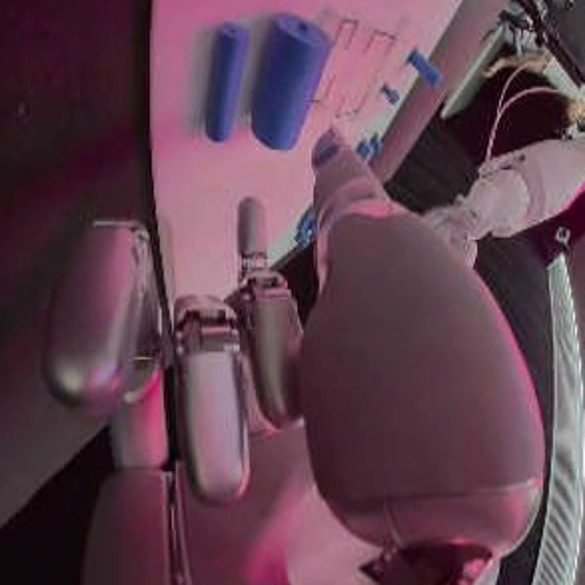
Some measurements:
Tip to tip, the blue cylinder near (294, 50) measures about 6.1 centimeters.
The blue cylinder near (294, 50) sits 11.4 centimeters from the camera.
